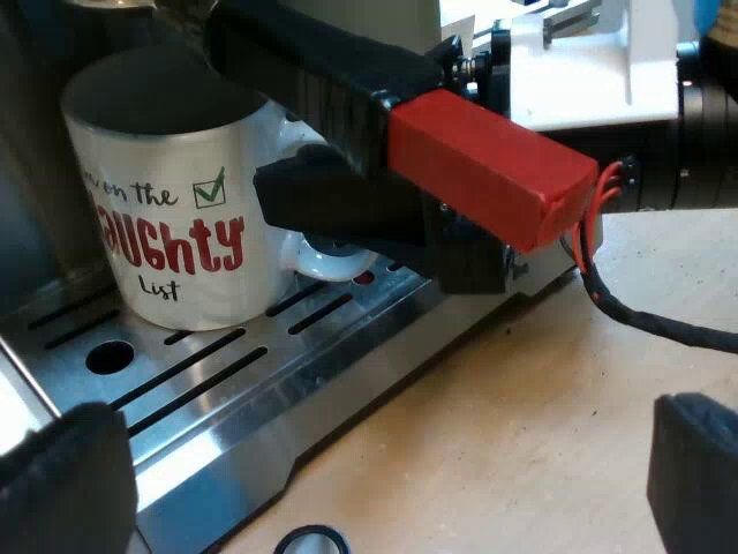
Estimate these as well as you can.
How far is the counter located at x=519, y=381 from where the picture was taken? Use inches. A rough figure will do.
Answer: 14
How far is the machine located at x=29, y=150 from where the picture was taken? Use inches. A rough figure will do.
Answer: 11
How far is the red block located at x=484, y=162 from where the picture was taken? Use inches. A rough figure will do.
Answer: 6
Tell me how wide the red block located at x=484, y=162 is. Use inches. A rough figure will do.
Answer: 1
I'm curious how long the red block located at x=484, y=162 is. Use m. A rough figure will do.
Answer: 0.05
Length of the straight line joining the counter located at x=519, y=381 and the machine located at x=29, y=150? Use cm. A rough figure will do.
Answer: 25
